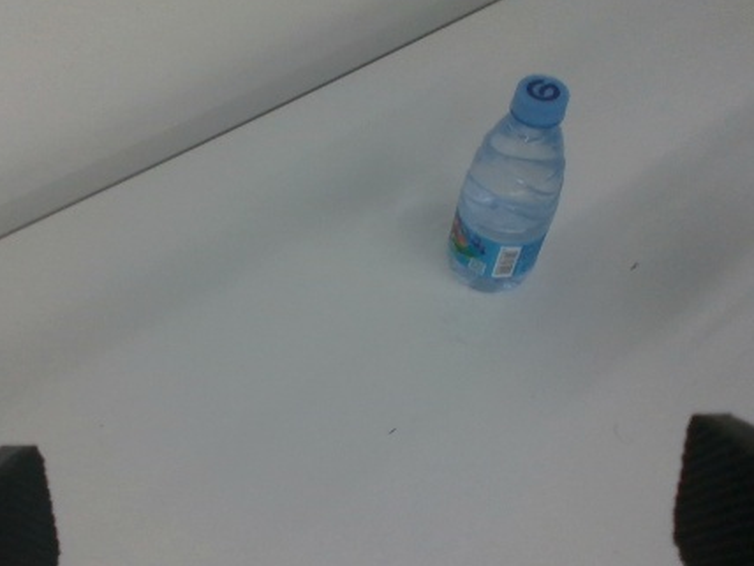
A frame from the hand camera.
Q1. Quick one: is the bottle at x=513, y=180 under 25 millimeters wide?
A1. no

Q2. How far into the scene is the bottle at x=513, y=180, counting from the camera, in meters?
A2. 0.496

